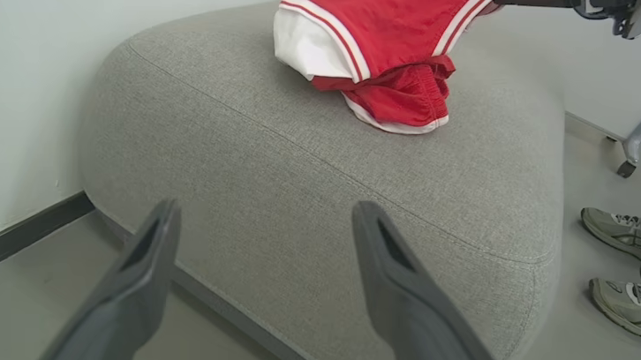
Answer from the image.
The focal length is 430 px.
**Question:** What's the distance from my viewpoint to pixel (46, 86)? No need to be exact.
**Answer:** I'd estimate 48 cm.

**Question:** What's the camera depth reading for pixel (391, 70)? No need to be exact.
**Answer:** Somewhere near 44 cm.

**Question:** distance camera pixel (576, 146)
No need to be exact.
**Answer:** About 176 cm from the camera.

**Question:** how far behind pixel (408, 27), depth-wise, is pixel (637, 343)? No need to be exact.
**Answer:** 46 cm.

**Question:** Between pixel (28, 332) and pixel (607, 204), how much farther out is the latter? No need to be exact.
**Answer:** It's 93 cm farther away.

**Question:** dist pixel (637, 343) to pixel (28, 332)? No need to be exact.
**Answer:** ~111 cm

**Question:** Report the point-to-point distance between pixel (576, 146) and pixel (46, 86). No need to be exact.
**Answer:** I'd say 184 cm.

